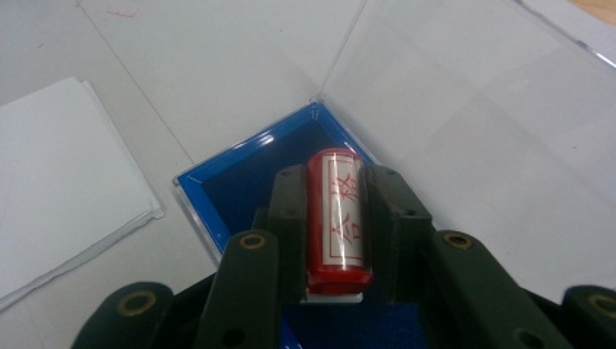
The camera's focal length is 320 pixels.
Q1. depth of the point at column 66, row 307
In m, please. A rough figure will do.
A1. around 0.13 m

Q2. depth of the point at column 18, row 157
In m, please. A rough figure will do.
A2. around 0.16 m

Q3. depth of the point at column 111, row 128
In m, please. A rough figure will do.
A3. around 0.17 m

